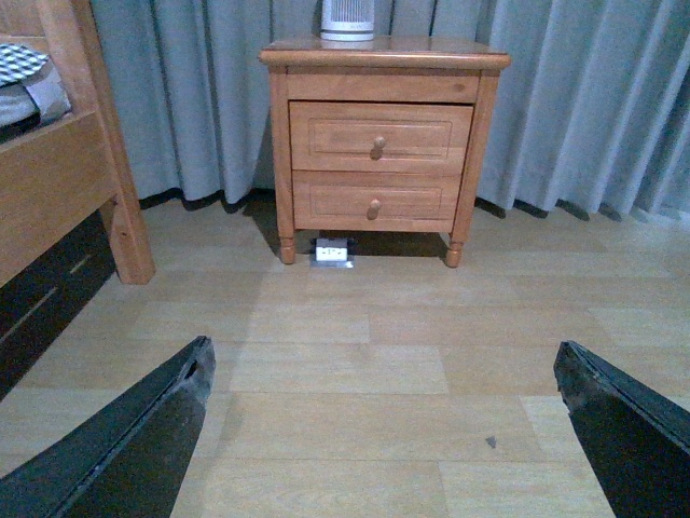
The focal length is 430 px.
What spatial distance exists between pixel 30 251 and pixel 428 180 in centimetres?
72.2

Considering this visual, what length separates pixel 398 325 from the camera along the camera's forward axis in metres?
0.903

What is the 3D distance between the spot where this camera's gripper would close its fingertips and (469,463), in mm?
619

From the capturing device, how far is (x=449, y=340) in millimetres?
866

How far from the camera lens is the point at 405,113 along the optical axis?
2.805ft

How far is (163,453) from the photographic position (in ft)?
0.262

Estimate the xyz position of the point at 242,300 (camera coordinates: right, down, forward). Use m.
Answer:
(-0.230, 0.079, 0.965)

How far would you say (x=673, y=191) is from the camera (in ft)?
4.329

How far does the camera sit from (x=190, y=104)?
1116 millimetres

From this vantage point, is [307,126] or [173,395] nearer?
[173,395]

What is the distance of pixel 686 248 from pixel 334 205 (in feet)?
3.335

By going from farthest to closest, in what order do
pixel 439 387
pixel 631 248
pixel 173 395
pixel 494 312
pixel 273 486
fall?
pixel 631 248, pixel 494 312, pixel 439 387, pixel 273 486, pixel 173 395

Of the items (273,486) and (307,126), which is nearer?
(273,486)

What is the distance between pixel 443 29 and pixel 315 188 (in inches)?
19.54

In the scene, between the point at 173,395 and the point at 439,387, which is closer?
the point at 173,395

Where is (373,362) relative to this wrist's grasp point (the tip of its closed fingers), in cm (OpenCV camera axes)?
(4.5, 16.1, 70.9)

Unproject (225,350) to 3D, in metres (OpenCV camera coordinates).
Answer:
(-0.229, 0.164, 0.828)

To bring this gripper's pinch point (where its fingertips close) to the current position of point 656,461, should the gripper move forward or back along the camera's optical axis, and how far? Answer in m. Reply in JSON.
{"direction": "back", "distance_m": 0.029}

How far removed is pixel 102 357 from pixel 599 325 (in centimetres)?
100.5

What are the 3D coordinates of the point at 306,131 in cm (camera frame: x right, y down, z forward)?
(-7.7, -27.0, 86.8)

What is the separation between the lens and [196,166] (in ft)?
3.977

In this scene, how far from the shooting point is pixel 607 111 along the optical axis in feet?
3.754

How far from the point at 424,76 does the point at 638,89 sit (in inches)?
25.93

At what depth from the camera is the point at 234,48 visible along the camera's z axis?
3.396 feet

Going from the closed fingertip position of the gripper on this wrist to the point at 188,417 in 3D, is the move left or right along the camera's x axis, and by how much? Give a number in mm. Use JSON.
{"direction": "left", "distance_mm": 41}

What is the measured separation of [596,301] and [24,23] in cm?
123.0

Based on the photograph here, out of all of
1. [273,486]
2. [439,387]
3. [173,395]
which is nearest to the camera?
[173,395]
